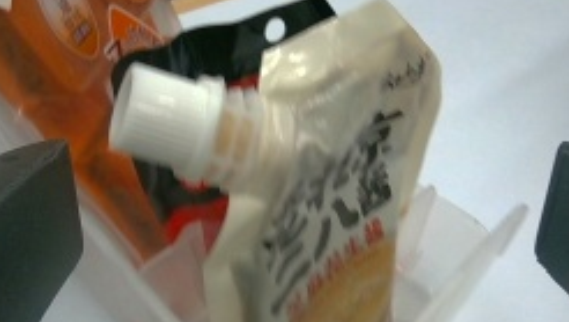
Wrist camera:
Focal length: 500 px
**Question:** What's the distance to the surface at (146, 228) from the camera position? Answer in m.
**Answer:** It's roughly 0.202 m from the lens.

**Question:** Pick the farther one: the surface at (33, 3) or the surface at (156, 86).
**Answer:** It would be the surface at (33, 3).

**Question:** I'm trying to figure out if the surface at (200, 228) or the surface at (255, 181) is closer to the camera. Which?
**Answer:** Looks like the surface at (255, 181).

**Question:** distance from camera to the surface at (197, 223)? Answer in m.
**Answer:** The camera is 0.176 m from the surface at (197, 223).

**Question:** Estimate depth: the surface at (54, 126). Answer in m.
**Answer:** It's about 0.178 m away.

